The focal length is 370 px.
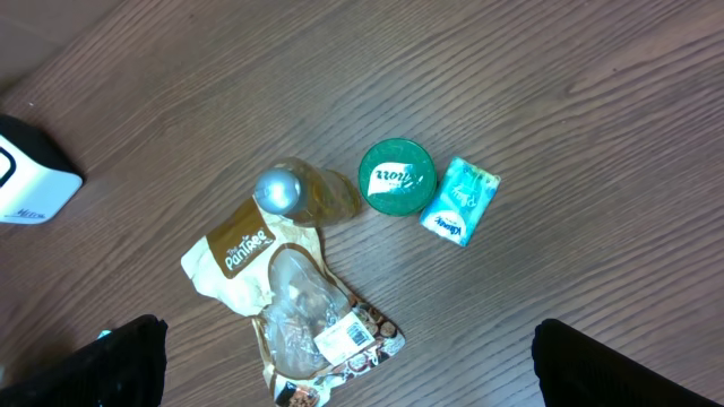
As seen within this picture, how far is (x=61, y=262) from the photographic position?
1.523ft

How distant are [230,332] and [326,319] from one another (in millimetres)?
132

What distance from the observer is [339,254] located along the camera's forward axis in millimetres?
398

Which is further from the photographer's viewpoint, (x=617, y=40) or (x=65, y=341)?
(x=65, y=341)

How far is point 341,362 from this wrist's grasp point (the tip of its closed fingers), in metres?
0.299

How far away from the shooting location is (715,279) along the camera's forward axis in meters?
0.334

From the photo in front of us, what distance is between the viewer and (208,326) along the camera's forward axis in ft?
1.397

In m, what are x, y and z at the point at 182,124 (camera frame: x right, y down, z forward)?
(-0.210, -0.092, 0.435)

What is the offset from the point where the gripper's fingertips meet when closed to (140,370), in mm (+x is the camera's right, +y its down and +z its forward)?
(-50, 4, -11)

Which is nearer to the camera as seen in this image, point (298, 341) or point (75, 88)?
point (298, 341)

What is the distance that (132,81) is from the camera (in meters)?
0.448

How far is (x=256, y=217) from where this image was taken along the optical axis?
0.380 meters

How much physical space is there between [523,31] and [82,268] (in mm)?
582

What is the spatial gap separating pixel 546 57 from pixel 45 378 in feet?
1.387

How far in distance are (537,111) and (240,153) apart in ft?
1.055

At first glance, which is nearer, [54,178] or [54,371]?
[54,371]

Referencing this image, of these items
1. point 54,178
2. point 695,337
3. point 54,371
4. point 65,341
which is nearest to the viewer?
point 54,371

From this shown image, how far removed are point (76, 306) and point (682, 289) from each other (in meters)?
0.672

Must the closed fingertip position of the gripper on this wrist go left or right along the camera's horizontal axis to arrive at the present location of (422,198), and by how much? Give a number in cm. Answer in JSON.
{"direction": "right", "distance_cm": 5.2}

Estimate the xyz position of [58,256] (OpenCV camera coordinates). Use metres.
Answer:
(-0.385, 0.069, 0.465)

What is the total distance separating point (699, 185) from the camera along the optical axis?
337 mm

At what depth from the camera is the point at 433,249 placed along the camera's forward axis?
38.0 centimetres

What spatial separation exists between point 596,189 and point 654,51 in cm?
14.1

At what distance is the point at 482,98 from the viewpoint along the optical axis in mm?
373

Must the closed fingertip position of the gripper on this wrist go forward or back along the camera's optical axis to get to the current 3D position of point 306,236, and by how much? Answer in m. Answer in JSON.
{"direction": "forward", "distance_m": 0.281}

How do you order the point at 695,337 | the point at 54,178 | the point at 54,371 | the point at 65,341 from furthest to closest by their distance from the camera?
1. the point at 65,341
2. the point at 54,178
3. the point at 695,337
4. the point at 54,371

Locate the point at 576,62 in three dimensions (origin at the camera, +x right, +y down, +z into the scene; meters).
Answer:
(0.214, -0.137, 0.358)
